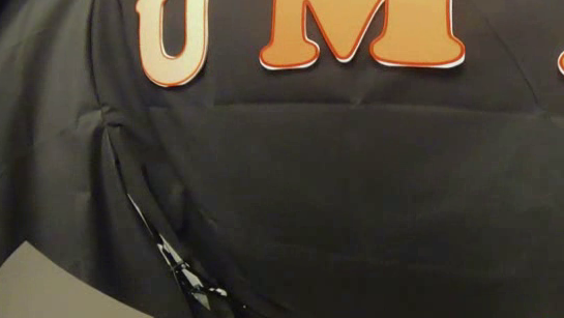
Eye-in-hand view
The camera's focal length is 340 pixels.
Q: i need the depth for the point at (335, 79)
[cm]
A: I'd say 64.7 cm.
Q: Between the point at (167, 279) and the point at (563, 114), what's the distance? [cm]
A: approx 121.6 cm
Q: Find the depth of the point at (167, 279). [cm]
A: 104.9 cm or so.
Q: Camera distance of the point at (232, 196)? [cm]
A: I'd say 90.2 cm.
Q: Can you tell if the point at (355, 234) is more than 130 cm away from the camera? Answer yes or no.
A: No.
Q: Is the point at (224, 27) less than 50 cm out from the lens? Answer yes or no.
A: No.
